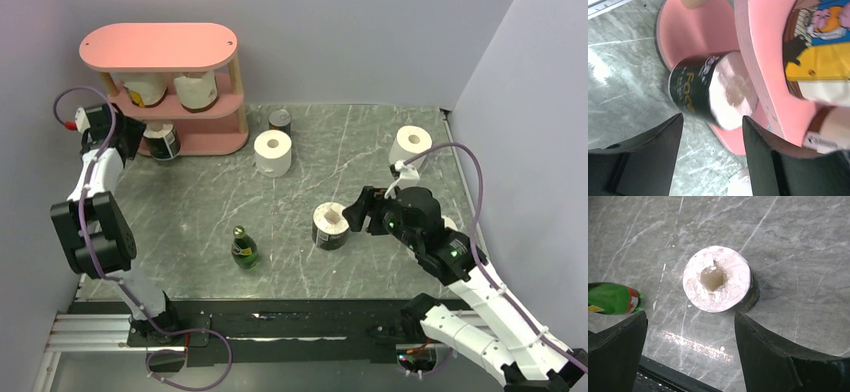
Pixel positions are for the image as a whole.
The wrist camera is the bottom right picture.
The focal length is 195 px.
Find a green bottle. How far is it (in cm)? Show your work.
Pixel: (594, 297)
Edges: (591, 310), (592, 282)
Size in the image = sqrt((592 - 591)^2 + (310 - 282)^2) = 28 px
True size: about 5.3 cm
Depth = focal length * true size / size in the image = 195 * 5.3 / 28 = 36.9 cm
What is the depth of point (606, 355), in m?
0.08
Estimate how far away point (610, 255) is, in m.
0.52
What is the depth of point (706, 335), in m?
0.38
